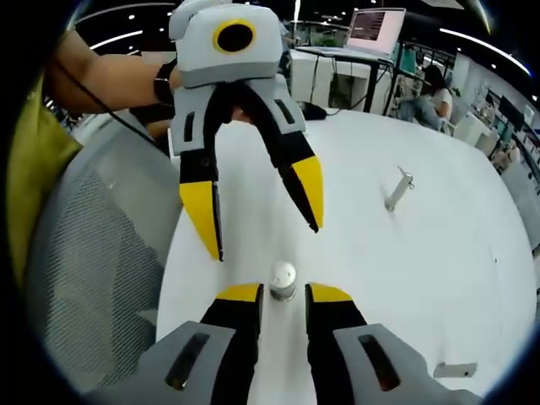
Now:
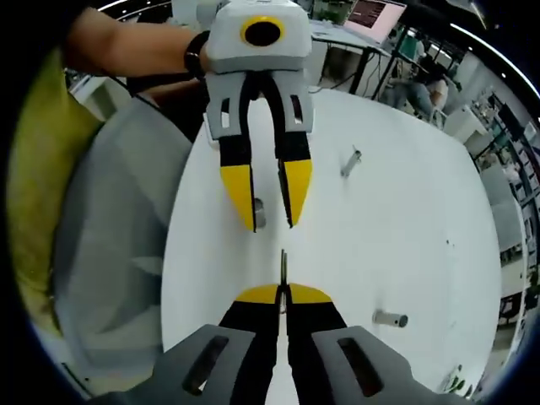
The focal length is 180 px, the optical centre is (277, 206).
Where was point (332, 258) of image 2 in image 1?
[390, 321]
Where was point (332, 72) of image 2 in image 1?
[338, 103]
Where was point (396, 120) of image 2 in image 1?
[420, 136]
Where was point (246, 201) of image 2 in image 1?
moved
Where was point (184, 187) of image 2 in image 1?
[182, 237]
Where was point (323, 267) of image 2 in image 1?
hidden
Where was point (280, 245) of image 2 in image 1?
hidden
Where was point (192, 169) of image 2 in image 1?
hidden
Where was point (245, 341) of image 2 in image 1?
on the gripper
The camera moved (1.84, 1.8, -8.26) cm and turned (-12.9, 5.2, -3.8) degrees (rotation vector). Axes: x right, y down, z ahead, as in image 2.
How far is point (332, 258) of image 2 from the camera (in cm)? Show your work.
In image 1: (390, 321)
Lens distortion: too large to triangulate
Depth ≈ 25.2 cm
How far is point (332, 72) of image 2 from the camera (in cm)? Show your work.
In image 1: (338, 103)
Lens distortion: too large to triangulate
Depth ≈ 176.0 cm
